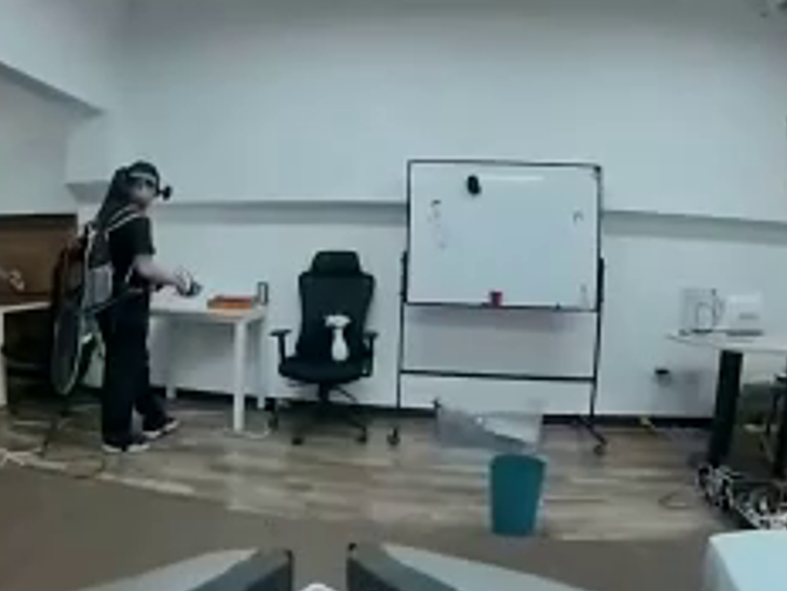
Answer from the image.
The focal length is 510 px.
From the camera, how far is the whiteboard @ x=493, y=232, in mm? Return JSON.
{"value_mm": 3005}
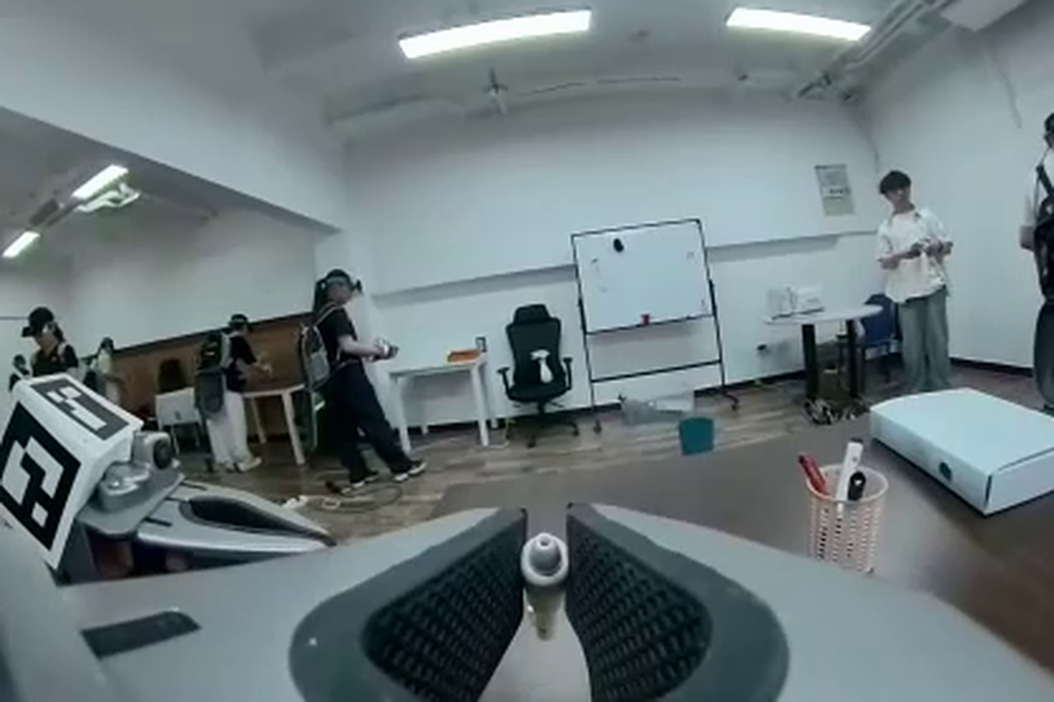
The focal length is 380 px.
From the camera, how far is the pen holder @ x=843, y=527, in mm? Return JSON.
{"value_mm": 304}
